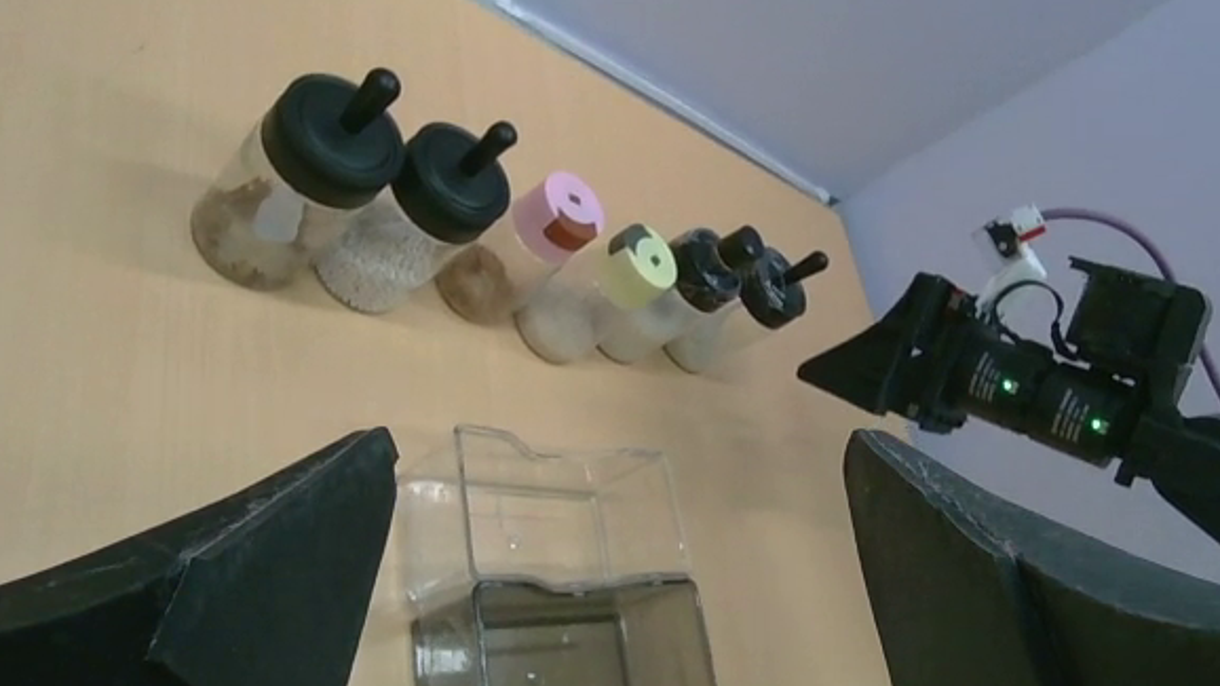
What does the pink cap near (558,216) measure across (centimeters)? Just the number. 5.3
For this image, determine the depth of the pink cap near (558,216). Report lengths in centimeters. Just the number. 48.0
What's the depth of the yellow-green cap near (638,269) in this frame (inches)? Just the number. 20.3
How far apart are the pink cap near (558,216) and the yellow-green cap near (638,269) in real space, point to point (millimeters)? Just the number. 64
